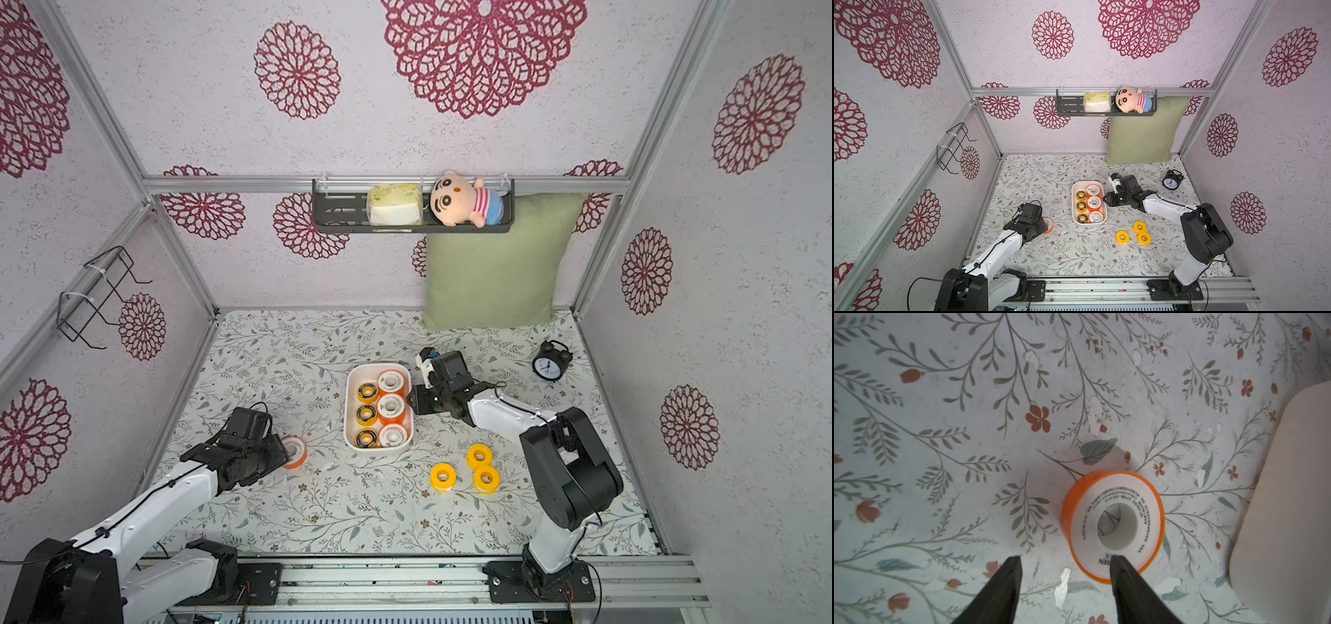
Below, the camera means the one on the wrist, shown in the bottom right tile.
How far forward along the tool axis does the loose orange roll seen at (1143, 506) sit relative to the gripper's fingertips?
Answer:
1.3 in along the approach axis.
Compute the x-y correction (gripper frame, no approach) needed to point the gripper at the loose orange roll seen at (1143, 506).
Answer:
2.0 in right and 0.4 in up to line up with the loose orange roll seen at (1143, 506).
